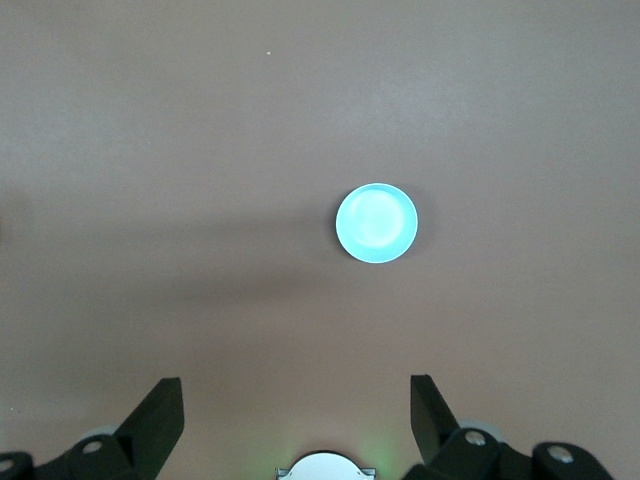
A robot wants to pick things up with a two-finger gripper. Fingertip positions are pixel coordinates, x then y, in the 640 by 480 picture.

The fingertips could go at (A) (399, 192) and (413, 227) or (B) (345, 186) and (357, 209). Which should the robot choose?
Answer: B

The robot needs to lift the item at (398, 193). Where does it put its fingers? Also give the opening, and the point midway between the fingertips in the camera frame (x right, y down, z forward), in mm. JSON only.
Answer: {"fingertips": [[382, 232], [392, 268]], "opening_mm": 62, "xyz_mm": [103, 15, 616]}

